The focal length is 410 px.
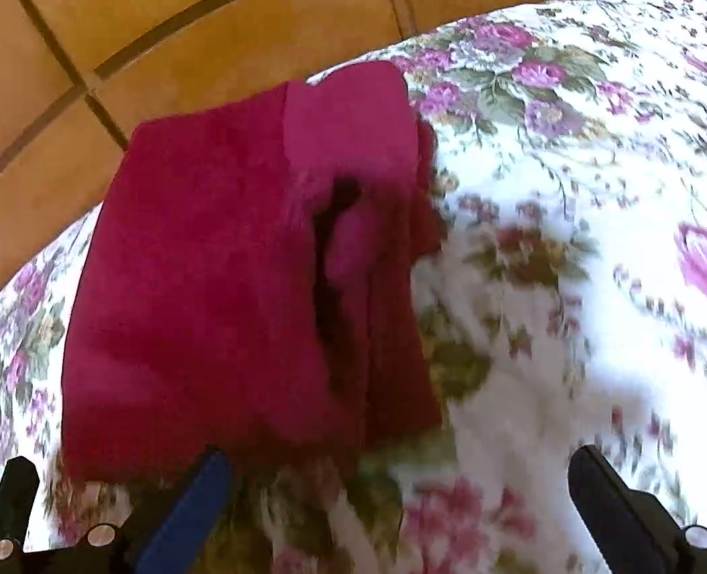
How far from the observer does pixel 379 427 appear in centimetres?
16.8

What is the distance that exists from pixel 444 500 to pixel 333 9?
0.51 m

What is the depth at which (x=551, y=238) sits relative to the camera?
8.69 inches

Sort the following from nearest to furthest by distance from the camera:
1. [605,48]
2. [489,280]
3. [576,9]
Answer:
[489,280]
[605,48]
[576,9]

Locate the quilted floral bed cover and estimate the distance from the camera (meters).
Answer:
(633, 290), 0.185 meters

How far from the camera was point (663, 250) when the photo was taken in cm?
19.4

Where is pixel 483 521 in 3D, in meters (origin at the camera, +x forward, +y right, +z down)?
(0.148, 0.054, 0.099)

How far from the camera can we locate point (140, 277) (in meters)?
0.21

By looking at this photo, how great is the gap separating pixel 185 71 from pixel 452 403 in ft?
1.56

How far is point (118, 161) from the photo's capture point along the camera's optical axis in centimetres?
47.7

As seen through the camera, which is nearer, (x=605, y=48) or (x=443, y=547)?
(x=443, y=547)

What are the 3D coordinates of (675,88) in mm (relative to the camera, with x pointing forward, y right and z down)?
(287, 312, -217)

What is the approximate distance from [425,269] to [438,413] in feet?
0.30

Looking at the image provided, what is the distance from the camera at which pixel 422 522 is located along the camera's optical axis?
15.5 centimetres

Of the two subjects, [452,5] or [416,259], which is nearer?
[416,259]

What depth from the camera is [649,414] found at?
0.485ft

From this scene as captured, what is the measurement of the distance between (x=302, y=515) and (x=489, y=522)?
87 millimetres

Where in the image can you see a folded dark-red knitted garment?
(238,290)
